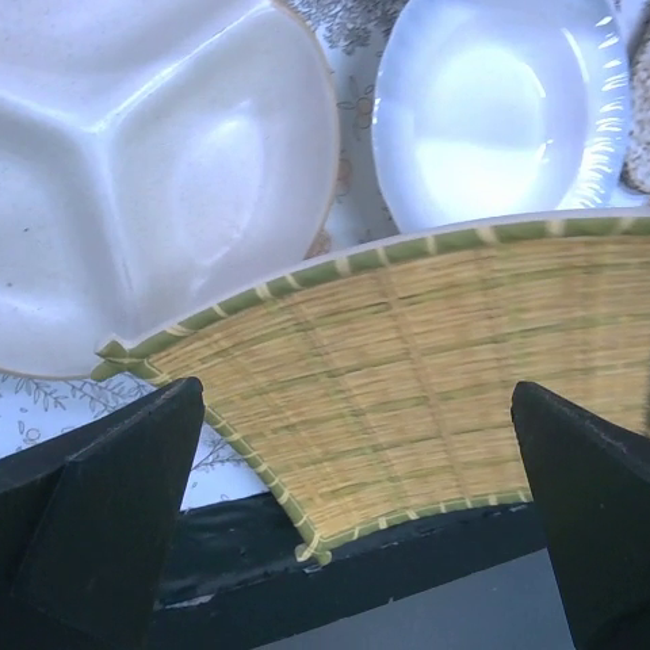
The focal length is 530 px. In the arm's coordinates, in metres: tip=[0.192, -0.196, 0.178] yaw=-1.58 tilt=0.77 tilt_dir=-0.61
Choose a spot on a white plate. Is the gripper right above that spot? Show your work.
White plate: pixel (494, 109)
Going straight down, the gripper lands at: (278, 337)
Gap right in the picture ≈ 0.166 m
Gap up in the picture ≈ 0.101 m
Picture right, in the arm's axes = (cos(yaw), sin(yaw)) = (cos(-1.58), sin(-1.58)) = (-0.009, -1.000)
Picture up, in the arm's axes = (-sin(yaw), cos(yaw)) = (1.000, -0.009)
Move = gap right * picture right + gap up * picture up = 0.166 * (-0.009, -1.000) + 0.101 * (1.000, -0.009) = (0.100, -0.167) m
New position = tip + move = (0.192, -0.196) + (0.100, -0.167) = (0.292, -0.363) m
Length of the move = sqrt(0.100^2 + (-0.167)^2) = 0.195 m
Lined up (within 0.02 m)? 0.195 >= 0.02, so no
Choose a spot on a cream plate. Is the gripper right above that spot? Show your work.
Cream plate: pixel (102, 163)
Going straight down, the gripper lands at: (278, 337)
Gap right in the picture ≈ -0.052 m
Gap up in the picture ≈ 0.065 m
Picture right, in the arm's axes = (cos(yaw), sin(yaw)) = (cos(-1.58), sin(-1.58)) = (-0.009, -1.000)
Picture up, in the arm's axes = (-sin(yaw), cos(yaw)) = (1.000, -0.009)
Move = gap right * picture right + gap up * picture up = -0.052 * (-0.009, -1.000) + 0.065 * (1.000, -0.009) = (0.065, 0.051) m
New position = tip + move = (0.192, -0.196) + (0.065, 0.051) = (0.257, -0.145) m
Length of the move = sqrt(0.065^2 + 0.051^2) = 0.083 m
Lined up (within 0.02 m)? 0.083 >= 0.02, so no
